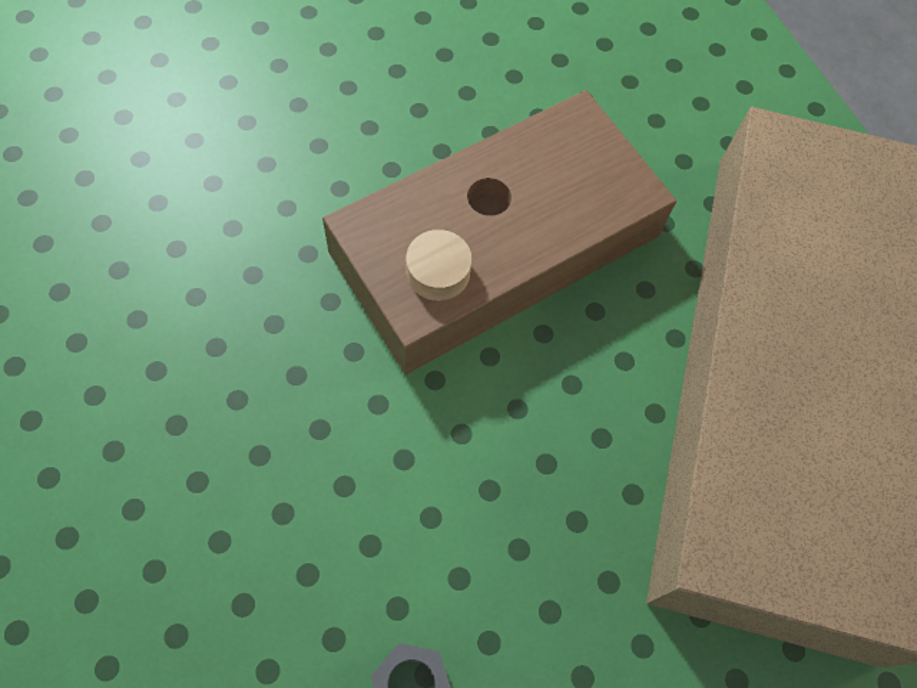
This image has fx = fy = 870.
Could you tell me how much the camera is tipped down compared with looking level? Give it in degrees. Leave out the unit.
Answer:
67
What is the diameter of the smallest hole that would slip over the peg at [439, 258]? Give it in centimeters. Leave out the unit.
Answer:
2.6
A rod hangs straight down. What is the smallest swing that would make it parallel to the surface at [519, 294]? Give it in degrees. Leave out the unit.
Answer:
1
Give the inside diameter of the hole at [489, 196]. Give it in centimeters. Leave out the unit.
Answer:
1.9
